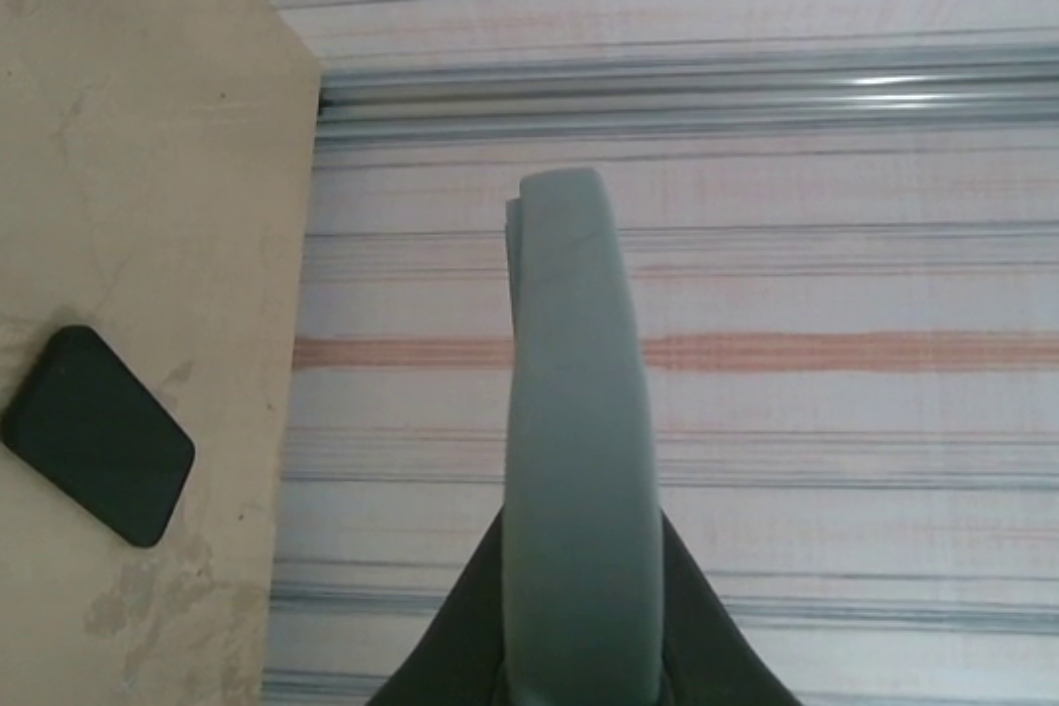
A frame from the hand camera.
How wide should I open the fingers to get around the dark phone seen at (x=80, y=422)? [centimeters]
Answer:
7.2 cm
